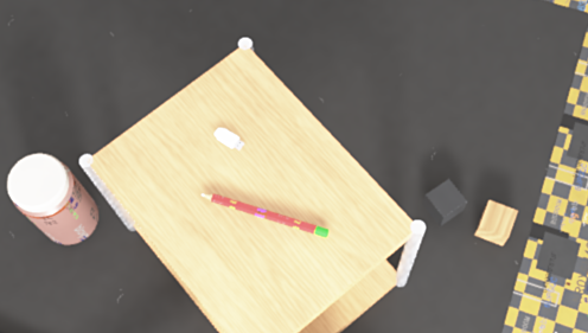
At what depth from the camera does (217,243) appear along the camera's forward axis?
723 millimetres

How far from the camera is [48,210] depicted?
0.83 m

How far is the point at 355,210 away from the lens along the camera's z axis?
729 mm

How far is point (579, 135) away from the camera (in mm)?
1692

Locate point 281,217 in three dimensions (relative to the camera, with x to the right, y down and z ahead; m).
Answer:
(-0.011, 0.044, 0.721)

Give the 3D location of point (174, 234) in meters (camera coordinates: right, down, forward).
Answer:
(-0.104, 0.059, 0.728)

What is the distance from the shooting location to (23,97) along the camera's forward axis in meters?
1.00

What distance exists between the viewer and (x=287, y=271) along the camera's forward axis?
711mm

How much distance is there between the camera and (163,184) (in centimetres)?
74.6

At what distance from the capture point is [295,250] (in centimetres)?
71.8

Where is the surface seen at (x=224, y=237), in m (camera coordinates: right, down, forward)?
(-0.061, 0.062, 0.725)

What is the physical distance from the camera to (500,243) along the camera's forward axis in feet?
2.97
